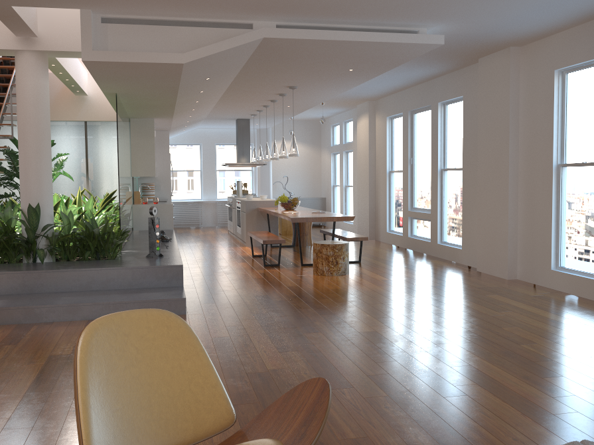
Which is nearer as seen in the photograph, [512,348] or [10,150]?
[512,348]

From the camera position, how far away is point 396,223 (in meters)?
10.7

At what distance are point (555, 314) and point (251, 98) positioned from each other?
19.4 feet

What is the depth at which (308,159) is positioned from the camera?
1522 centimetres

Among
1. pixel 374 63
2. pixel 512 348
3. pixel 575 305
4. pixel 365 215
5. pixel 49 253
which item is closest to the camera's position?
pixel 512 348

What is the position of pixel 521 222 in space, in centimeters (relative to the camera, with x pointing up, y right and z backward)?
(0, 261, -690)

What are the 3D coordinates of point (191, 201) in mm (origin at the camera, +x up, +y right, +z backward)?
(542, -2695, -14961)

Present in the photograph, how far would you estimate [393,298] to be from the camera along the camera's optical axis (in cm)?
596

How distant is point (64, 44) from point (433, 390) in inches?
198

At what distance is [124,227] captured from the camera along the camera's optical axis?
25.5 feet

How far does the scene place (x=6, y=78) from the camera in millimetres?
8952

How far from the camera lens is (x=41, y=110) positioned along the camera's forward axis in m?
6.10

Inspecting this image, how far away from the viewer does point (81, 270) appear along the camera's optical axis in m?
5.67

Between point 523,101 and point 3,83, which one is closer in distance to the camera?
point 523,101

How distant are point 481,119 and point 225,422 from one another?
20.6 ft

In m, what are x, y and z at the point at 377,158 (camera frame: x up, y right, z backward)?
(1.23, 1.56, -11.34)

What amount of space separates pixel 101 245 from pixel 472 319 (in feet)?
12.5

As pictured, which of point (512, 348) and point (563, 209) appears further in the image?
point (563, 209)

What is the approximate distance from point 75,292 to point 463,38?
15.7 ft

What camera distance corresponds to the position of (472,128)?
25.9 feet

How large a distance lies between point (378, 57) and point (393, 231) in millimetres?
4934

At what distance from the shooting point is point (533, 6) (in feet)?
17.0

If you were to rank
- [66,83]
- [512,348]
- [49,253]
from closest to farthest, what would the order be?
[512,348], [49,253], [66,83]
